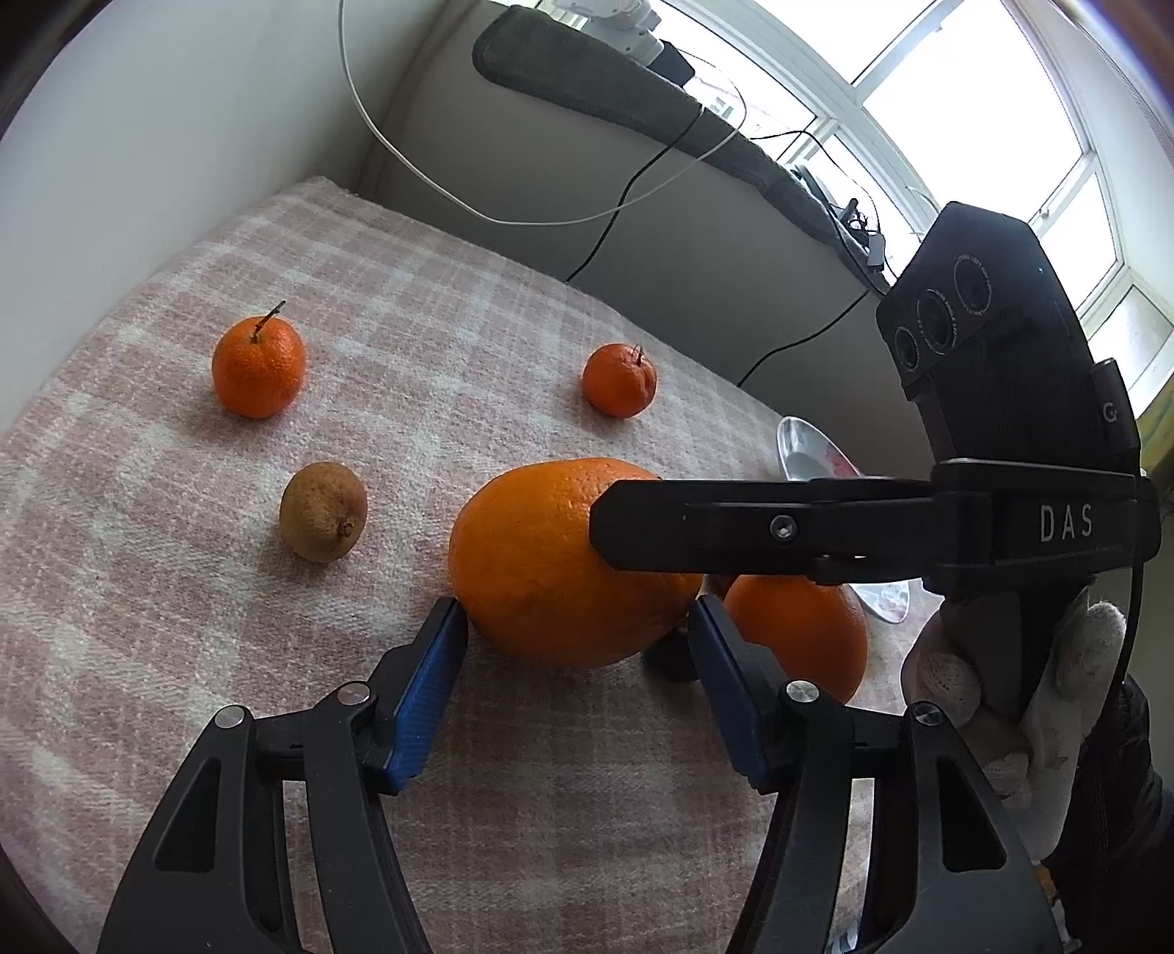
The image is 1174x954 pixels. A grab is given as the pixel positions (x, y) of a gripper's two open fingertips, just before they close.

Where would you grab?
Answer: [[185, 381], [332, 376]]

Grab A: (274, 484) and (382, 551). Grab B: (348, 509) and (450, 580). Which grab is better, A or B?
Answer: A

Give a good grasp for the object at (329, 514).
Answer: [[247, 515], [397, 537]]

